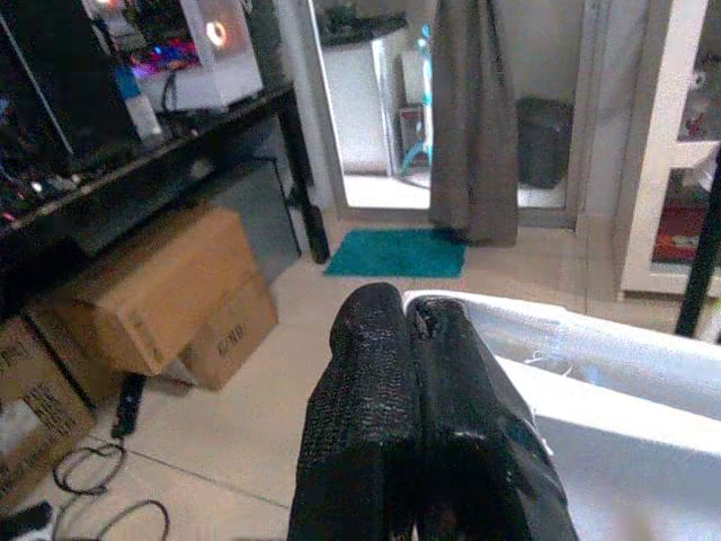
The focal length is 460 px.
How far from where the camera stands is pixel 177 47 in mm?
1152

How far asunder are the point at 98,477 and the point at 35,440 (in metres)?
0.170

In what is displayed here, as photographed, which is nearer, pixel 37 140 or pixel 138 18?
pixel 37 140

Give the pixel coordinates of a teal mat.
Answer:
(395, 253)

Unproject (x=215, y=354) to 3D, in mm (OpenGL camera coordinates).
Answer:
(-419, -235, -1250)

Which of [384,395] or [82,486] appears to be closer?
[384,395]

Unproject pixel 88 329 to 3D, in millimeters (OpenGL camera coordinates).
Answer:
(-637, -139, -1029)

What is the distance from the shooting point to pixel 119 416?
46.87 inches

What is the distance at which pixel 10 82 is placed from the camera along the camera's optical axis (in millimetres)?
776

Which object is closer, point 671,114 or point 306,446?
point 306,446

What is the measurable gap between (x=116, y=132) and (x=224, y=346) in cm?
61.9

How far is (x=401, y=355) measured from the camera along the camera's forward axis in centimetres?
6.8

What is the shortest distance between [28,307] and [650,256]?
1533 millimetres

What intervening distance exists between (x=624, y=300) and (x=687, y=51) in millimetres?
662

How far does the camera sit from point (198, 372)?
4.088ft

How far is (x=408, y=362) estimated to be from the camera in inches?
2.64

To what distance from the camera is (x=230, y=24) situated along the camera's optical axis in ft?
3.766

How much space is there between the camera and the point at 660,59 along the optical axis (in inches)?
38.50
